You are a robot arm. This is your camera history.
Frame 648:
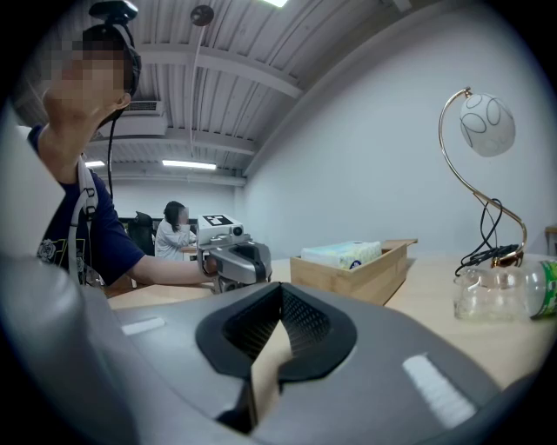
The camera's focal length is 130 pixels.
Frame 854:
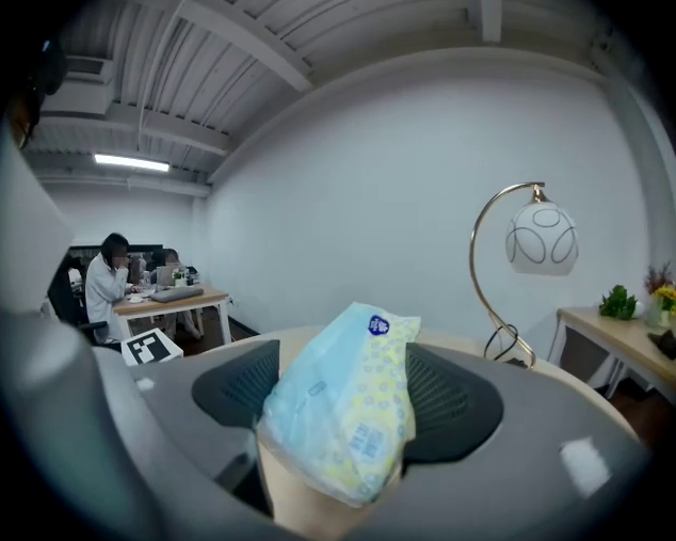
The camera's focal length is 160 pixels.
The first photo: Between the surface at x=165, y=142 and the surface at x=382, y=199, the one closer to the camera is the surface at x=382, y=199.
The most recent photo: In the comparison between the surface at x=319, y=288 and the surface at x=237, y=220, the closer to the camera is the surface at x=319, y=288.
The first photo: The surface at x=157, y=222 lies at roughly 3.13m from the camera.
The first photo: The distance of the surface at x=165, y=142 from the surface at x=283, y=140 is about 2.48m.
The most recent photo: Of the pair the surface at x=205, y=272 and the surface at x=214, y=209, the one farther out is the surface at x=205, y=272.
